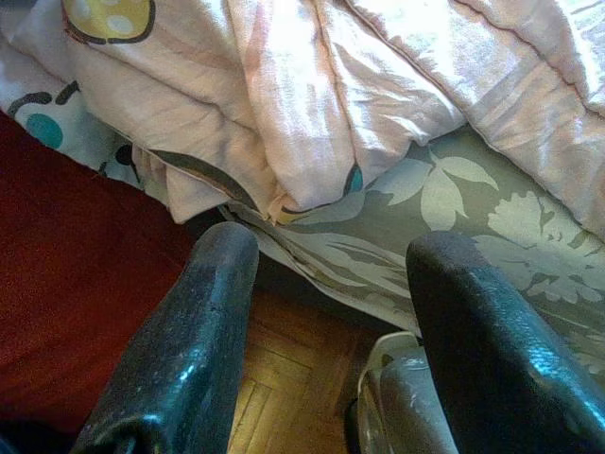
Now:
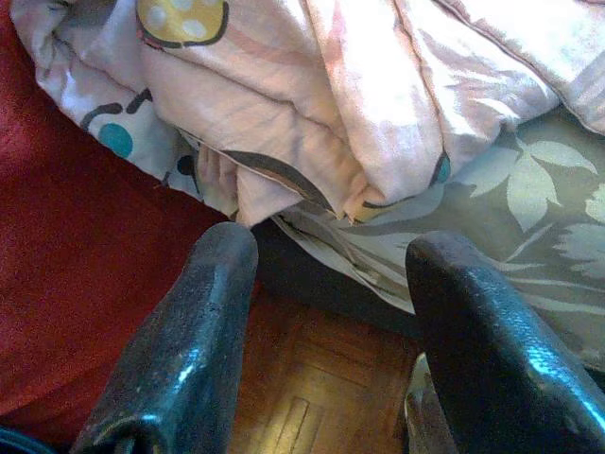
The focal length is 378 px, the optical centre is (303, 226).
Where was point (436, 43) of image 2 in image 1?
[351, 59]
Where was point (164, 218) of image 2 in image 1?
[112, 202]
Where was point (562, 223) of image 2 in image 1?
[469, 233]
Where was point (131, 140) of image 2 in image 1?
[61, 131]
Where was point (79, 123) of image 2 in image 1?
[7, 110]
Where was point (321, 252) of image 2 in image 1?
[264, 243]
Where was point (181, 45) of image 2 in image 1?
[106, 42]
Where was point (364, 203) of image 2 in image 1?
[282, 208]
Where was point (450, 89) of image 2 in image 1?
[362, 104]
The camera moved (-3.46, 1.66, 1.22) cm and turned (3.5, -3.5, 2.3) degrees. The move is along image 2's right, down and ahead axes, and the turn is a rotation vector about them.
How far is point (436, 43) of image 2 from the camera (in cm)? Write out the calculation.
In image 1: (351, 59)
Lens distortion: small
Without the rotation = (351, 59) rotated by (-3.5, 3.5, -2.3) degrees = (367, 82)
Parallax in x = 367 - 436 = -69 px
Pixels from centre = 367 - 303 = 64 px
Depth = (focal length * move right - pixels from centre * move ahead) / parallax = (378 * (-3.46) - 64 * 1.22) / (-69) = (-1307.88 - 78.08) / (-69) = -1385.96 / (-69) = 20.1 cm
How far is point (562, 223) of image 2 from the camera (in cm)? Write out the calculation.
In image 1: (469, 233)
Lens distortion: small
Without the rotation = (469, 233) rotated by (-3.5, 3.5, -2.3) degrees = (498, 249)
Parallax in x = 498 - 562 = -64 px
Pixels from centre = 498 - 303 = 195 px
Depth = (focal length * move right - pixels from centre * move ahead) / parallax = (378 * (-3.46) - 195 * 1.22) / (-64) = (-1307.88 - 237.9) / (-64) = -1545.78 / (-64) = 24.2 cm
